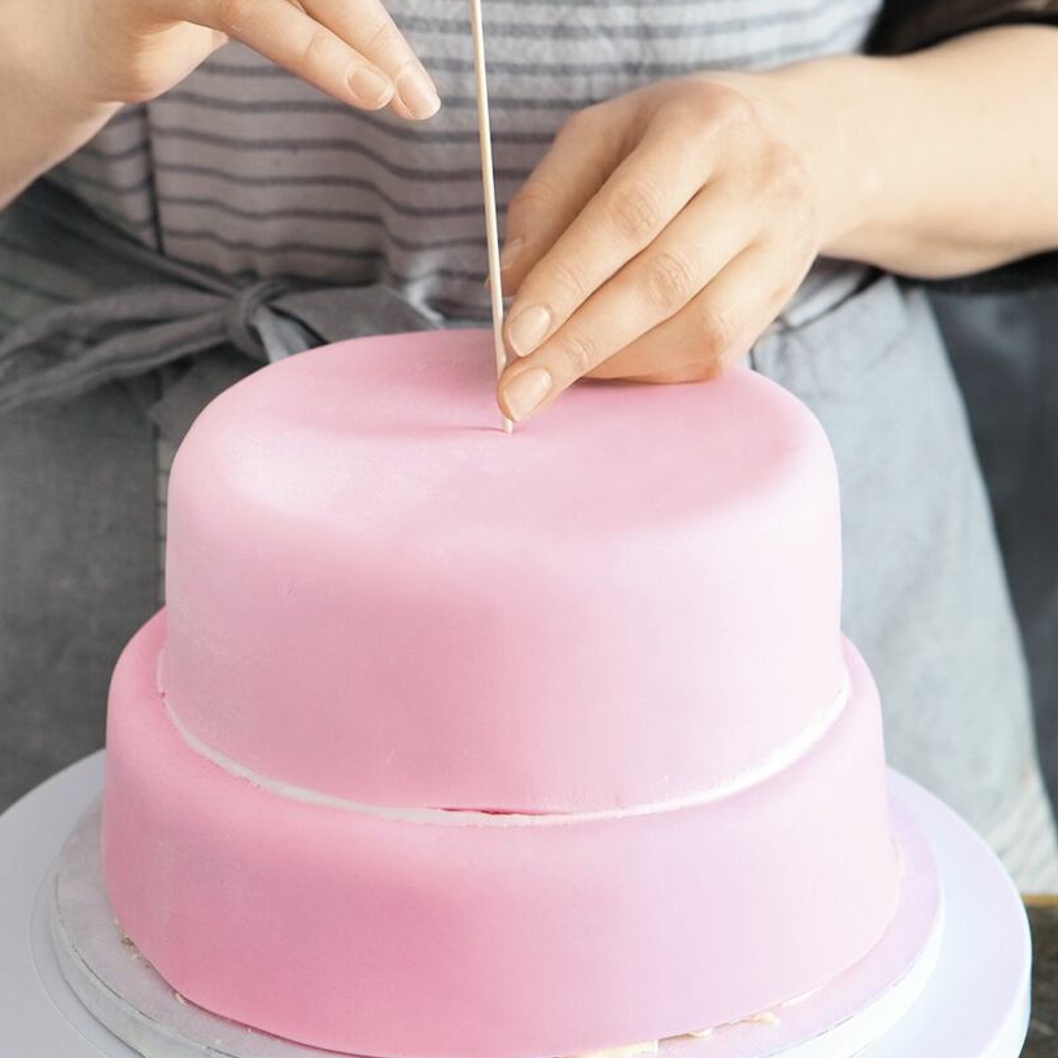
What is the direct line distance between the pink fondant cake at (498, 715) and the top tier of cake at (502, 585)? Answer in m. 0.040 m
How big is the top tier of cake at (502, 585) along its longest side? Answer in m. 0.206 m
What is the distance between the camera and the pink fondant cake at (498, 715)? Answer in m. 0.844 m
